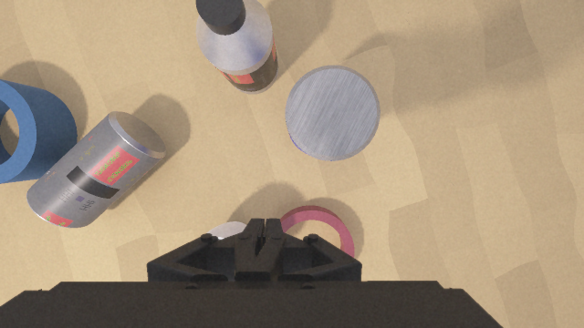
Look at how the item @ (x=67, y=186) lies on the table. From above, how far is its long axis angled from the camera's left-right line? 42°
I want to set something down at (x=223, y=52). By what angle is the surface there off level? 56°
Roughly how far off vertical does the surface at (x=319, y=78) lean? 90°
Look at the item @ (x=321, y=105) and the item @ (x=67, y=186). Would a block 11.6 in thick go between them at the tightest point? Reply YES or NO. NO
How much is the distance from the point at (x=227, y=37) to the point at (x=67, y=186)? 8.3 in
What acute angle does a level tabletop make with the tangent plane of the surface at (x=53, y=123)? 90°
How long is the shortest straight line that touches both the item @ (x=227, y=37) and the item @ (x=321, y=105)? 1.4 in
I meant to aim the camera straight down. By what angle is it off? 4°
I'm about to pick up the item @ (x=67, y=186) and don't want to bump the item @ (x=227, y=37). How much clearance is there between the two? 4.2 in
